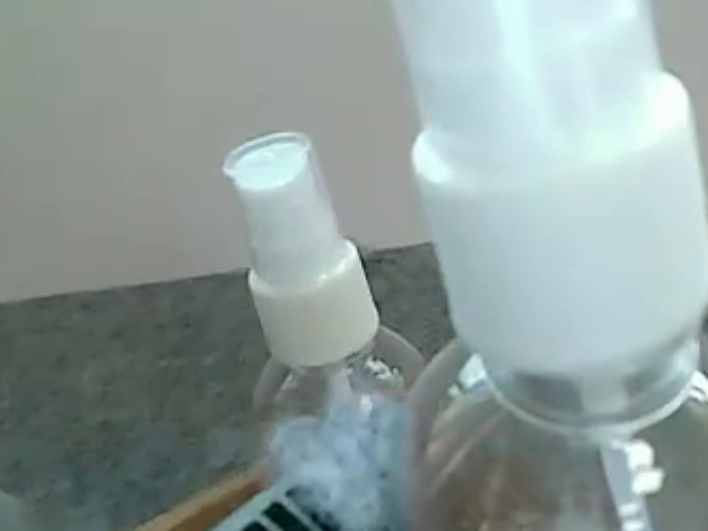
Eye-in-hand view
Estimate how far from the lens the spot at pixel (210,268) is. [inches] A rough figure will do. Tell me briefly.
17 in or so.
Estimate the distance between the camera and the spot at pixel (86,487). [inches] A rough figure will do. Tell me briefly.
That's 13 in.
What depth would a depth sensor at the camera report for the spot at pixel (381,305) in inches? A rough figure will do. Tell me briefly.
Roughly 15 in from the viewpoint.
depth from camera for the spot at pixel (638,125)
[inches] A rough figure will do. Tell me briefly.
The spot at pixel (638,125) sits about 3 in away.
Tell me how far into the scene the spot at pixel (302,131) sits, measured from the camera. [inches] A rough figure will do. Tell me briefly.
Looks like 15 in.
